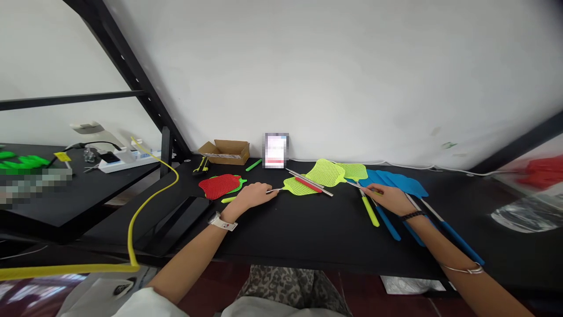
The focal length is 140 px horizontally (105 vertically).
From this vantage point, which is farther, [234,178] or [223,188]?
[234,178]

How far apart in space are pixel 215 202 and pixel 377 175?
1.680ft

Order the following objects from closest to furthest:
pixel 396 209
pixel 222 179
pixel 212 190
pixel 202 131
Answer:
pixel 396 209 → pixel 212 190 → pixel 222 179 → pixel 202 131

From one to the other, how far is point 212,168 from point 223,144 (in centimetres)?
12.7

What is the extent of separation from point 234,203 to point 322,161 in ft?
0.992

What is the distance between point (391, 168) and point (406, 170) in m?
0.064

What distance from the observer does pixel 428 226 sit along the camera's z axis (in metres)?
0.270

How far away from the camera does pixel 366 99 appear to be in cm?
42.7

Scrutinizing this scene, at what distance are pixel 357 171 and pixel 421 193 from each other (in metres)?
0.188

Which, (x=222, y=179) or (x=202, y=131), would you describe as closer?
(x=222, y=179)

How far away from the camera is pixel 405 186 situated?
433 millimetres

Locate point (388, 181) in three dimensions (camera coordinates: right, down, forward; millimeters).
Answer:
(333, 94, 450)

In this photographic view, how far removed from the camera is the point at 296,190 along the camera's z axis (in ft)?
1.315

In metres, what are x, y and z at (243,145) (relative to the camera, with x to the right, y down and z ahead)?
(-0.162, -0.072, 0.547)

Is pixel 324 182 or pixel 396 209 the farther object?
pixel 324 182

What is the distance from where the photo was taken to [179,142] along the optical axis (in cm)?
52.4

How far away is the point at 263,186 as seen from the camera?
35.1cm

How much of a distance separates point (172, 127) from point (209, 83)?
23.7 centimetres

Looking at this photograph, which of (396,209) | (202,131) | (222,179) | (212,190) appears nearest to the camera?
(396,209)

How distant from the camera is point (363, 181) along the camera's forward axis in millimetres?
448

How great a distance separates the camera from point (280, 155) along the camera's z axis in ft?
1.714

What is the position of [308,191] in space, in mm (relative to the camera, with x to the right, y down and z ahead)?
(67, 123, 398)

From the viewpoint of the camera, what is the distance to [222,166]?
0.519 m
